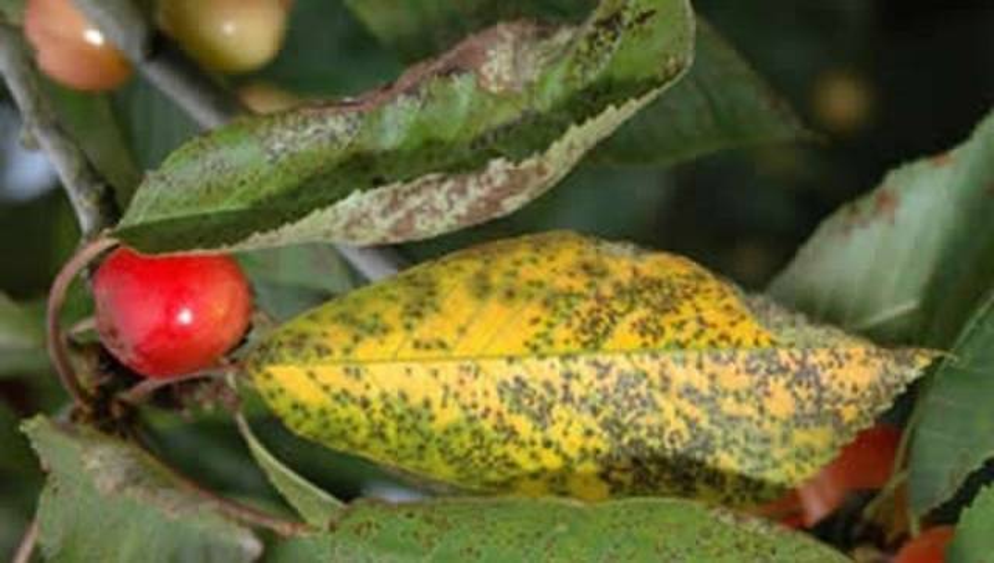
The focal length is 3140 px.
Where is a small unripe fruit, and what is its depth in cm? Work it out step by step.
Location: (170, 310)
Edge pixels: (97, 308), (250, 313)
Size in pixels = √((250 - 97)² + (313 - 308)²) = 153 px
Physical size ≈ 1.9 cm
Distance = focal length · physical size / size in pixels = 3140 · 1.9 / 153 = 39.0 cm
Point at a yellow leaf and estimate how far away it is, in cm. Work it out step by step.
Location: (578, 377)
Edge pixels: (252, 358), (900, 391)
Size in pixels = √((900 - 252)² + (391 - 358)²) = 649 px
Physical size ≈ 7.9 cm
Distance = focal length · physical size / size in pixels = 3140 · 7.9 / 649 = 38.2 cm
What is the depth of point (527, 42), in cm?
36.7
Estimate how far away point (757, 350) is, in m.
0.380
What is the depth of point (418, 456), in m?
0.384
